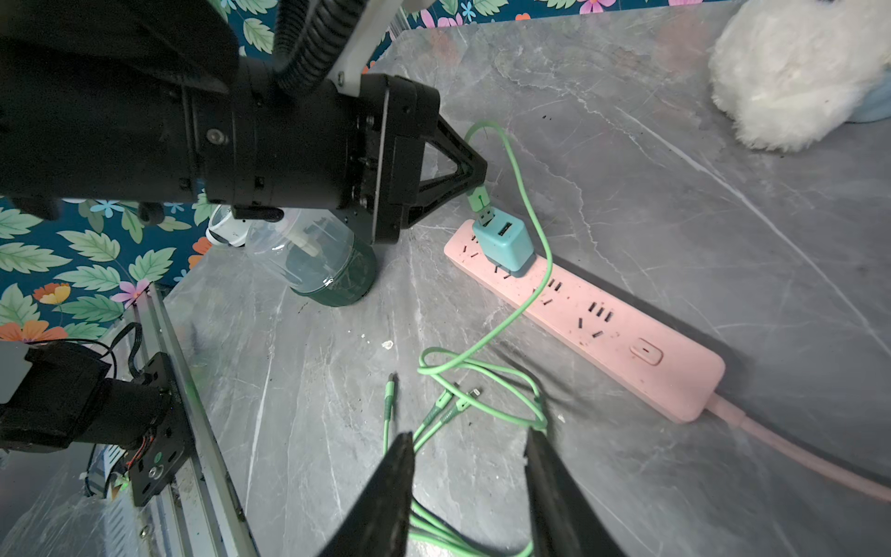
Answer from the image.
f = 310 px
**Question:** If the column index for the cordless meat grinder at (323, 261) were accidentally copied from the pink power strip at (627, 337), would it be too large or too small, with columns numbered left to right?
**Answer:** too large

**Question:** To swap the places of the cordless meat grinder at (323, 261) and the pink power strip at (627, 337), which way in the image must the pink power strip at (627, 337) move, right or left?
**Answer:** left

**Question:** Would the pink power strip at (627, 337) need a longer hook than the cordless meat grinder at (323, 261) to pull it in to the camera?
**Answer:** no

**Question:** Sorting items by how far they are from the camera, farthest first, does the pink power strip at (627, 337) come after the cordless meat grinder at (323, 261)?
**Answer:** yes

